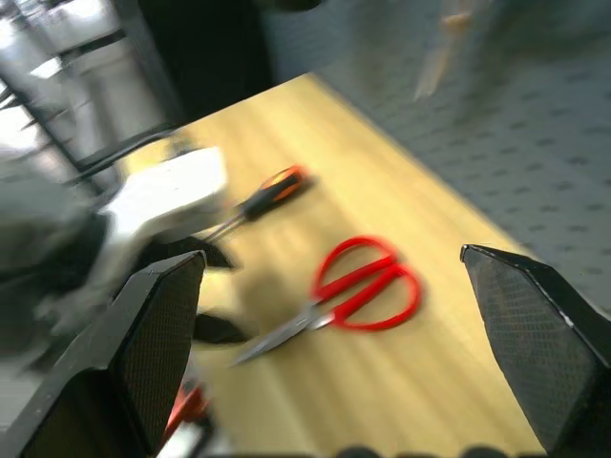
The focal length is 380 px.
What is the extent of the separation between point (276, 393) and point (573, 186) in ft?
0.84

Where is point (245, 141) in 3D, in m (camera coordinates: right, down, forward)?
(-0.070, -0.111, 0.481)

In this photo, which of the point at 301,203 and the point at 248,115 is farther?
the point at 248,115

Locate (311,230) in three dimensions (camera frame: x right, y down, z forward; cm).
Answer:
(1.1, 0.2, 37.4)

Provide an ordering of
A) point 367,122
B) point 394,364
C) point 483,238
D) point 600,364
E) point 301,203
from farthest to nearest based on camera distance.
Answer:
point 367,122 → point 301,203 → point 483,238 → point 394,364 → point 600,364

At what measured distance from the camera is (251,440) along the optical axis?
0.27 meters

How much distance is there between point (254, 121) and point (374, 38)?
7.82 inches

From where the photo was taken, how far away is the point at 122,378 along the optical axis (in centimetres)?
6.0

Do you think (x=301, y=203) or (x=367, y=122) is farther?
(x=367, y=122)

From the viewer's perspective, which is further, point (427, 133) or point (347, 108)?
point (347, 108)

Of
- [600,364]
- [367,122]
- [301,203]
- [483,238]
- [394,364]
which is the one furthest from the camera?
[367,122]

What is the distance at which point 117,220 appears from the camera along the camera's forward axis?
205 millimetres

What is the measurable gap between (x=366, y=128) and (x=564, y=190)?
0.817ft

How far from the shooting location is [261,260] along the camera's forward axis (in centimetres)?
36.0

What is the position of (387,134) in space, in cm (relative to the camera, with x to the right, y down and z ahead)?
(10.1, -11.0, 43.6)

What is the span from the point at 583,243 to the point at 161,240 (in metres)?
0.29

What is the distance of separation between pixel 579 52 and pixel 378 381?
0.809ft

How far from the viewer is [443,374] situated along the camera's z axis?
276 mm

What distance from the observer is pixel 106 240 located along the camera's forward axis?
205 millimetres

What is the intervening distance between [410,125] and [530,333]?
343 millimetres

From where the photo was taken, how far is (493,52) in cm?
25.6

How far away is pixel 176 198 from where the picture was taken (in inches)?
7.79

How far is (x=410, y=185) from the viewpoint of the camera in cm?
39.1
